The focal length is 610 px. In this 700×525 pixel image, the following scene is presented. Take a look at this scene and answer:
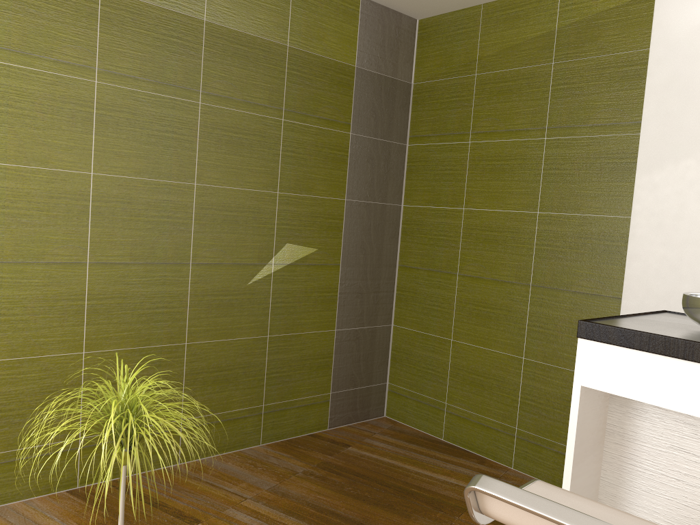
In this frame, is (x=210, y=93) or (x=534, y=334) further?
(x=534, y=334)

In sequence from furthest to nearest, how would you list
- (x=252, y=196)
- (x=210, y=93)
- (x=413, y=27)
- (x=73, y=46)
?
1. (x=413, y=27)
2. (x=252, y=196)
3. (x=210, y=93)
4. (x=73, y=46)

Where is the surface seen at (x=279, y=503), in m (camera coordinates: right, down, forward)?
(-0.34, 1.15, 2.90)

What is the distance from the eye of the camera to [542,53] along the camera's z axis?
11.2ft

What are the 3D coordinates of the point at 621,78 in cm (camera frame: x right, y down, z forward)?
(138, -94, 308)

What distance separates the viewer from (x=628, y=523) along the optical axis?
1390 mm

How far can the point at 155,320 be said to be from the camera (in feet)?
10.1

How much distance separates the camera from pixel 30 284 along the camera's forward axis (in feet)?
8.74

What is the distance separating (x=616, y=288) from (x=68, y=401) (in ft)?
8.98

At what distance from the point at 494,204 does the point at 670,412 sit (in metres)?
1.98

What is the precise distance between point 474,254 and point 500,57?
1.19 metres

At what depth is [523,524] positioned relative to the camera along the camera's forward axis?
4.24 feet

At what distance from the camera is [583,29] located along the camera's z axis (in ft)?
10.6

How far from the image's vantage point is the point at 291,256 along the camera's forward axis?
3.60 m

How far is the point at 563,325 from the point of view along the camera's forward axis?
10.9 feet

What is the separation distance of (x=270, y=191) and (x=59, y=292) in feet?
4.07

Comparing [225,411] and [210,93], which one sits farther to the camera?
[225,411]

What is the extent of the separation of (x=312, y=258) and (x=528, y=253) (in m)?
1.27

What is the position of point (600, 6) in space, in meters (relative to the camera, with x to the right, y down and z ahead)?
(1.31, -1.34, 3.17)

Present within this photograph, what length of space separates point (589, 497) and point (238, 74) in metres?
2.57

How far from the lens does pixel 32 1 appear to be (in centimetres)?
255

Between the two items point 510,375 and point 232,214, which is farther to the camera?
point 510,375

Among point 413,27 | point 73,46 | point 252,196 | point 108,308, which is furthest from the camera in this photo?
point 413,27
